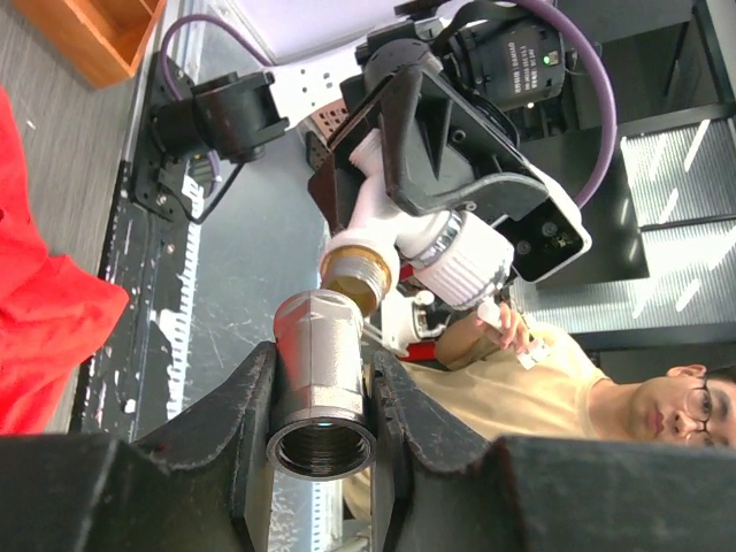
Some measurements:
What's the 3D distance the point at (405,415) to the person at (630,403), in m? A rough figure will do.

~0.97 m

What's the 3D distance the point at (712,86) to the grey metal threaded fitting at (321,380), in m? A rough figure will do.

~4.64 m

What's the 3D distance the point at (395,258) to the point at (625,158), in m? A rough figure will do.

~4.35 m

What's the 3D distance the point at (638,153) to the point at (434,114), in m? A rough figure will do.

~4.30 m

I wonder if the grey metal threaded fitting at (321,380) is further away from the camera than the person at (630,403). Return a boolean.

False

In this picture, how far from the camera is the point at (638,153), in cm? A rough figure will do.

~393 cm

